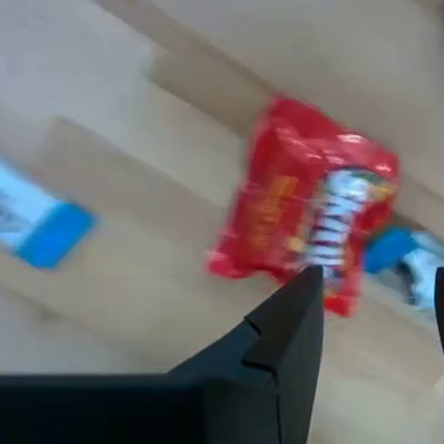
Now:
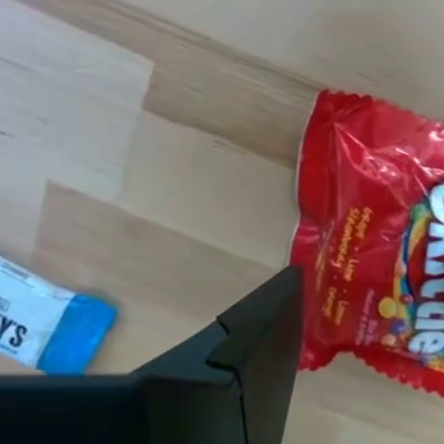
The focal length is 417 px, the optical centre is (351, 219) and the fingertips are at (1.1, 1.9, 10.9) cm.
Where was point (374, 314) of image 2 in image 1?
[287, 247]
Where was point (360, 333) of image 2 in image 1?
[275, 259]
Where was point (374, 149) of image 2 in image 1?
[303, 140]
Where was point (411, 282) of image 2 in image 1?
[314, 230]
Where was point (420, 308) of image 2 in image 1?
[317, 248]
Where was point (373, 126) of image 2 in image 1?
[306, 125]
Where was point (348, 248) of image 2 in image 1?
[277, 201]
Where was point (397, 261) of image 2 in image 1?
[306, 215]
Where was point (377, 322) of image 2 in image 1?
[287, 253]
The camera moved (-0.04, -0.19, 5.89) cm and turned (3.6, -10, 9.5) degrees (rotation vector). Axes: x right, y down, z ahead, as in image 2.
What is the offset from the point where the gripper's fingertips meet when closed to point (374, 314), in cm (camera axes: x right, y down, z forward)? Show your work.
In image 1: (287, 247)
Lens distortion: small
Corrected for the turn = (287, 247) rotated by (-3.6, 10, -9.5) degrees = (367, 277)
Disparity in y = 277 − 314 = -37 px
Pixels from centre = 277 − 219 = 58 px
Depth = (focal length × move down − pixels from centre × move ahead) / disparity = (417 × (-0.19) − 58 × 5.89) / (-37) = (-79.23 − 341.62) / (-37) = -420.85 / (-37) = 11.4 cm
Right of the camera = (x − centre x) × depth / focal length = (374 − 351) × 11.4 / 417 = 0.6 cm
Down from the camera = (y − centre y) × depth / focal length = (314 − 219) × 11.4 / 417 = 2.6 cm
Offset = (right, down, depth) − fingertips = (0.6, 2.6, 11.4) − (1.1, 1.9, 10.9) = (-0.5, 0.7, 0.5) cm
Between the fingers? yes
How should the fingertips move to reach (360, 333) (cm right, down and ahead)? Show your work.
In image 1: (275, 259)
Lens distortion: small
Corrected for the turn = (275, 259) rotated by (-3.6, 10, -9.5) degrees = (358, 291)
Disparity in y = 291 − 333 = -42 px
Pixels from centre = 291 − 219 = 72 px
Depth = (focal length × move down − pixels from centre × move ahead) / disparity = (417 × (-0.19) − 72 × 5.89) / (-42) = (-79.23 − 424.08) / (-42) = -503.31 / (-42) = 12.0 cm
Right of the camera = (x − centre x) × depth / focal length = (360 − 351) × 12.0 / 417 = 0.3 cm
Down from the camera = (y − centre y) × depth / focal length = (333 − 219) × 12.0 / 417 = 3.3 cm
Offset = (right, down, depth) − fingertips = (0.3, 3.3, 12.0) − (1.1, 1.9, 10.9) = (-0.8, 1.4, 1.1) cm
Between the fingers? maybe
